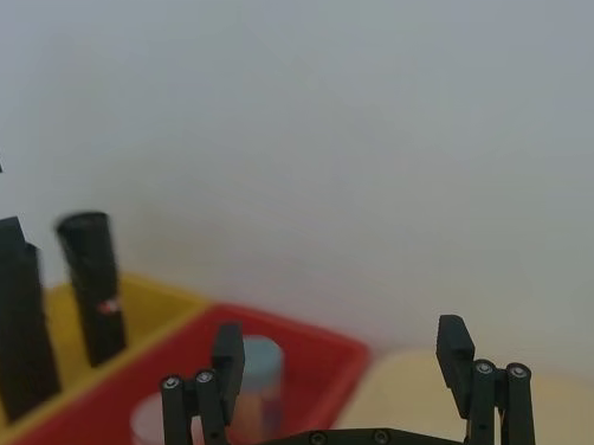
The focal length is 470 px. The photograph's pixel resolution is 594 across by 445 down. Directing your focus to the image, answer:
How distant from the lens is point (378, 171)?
379 mm

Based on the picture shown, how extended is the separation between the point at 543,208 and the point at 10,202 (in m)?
0.63

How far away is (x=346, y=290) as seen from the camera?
0.43 m

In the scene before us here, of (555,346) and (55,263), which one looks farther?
(55,263)

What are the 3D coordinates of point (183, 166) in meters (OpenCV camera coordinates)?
(-0.113, -0.056, 0.472)

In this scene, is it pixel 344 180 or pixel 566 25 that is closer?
pixel 566 25

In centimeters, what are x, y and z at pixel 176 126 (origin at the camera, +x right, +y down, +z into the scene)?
(-11.7, -9.4, 46.0)

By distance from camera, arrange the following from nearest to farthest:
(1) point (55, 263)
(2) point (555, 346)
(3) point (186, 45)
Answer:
(2) point (555, 346) < (3) point (186, 45) < (1) point (55, 263)

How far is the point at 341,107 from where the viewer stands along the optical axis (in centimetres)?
37.6

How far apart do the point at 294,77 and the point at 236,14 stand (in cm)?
7.7

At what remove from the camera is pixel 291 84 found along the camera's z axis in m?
0.39

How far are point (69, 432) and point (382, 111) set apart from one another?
33.8cm

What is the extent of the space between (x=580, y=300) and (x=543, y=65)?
0.17 m

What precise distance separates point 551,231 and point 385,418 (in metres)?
0.20

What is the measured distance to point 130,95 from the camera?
0.48 meters

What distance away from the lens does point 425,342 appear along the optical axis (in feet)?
1.32

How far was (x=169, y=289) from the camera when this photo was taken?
0.52 meters

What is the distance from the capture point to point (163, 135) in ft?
1.55

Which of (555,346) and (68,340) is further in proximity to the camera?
(68,340)

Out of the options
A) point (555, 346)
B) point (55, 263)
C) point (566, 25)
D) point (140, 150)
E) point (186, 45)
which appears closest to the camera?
point (566, 25)

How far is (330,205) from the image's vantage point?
1.335 ft

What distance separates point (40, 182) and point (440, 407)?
0.52 metres

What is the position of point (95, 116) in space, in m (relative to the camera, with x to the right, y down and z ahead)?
(-0.216, -0.114, 0.508)
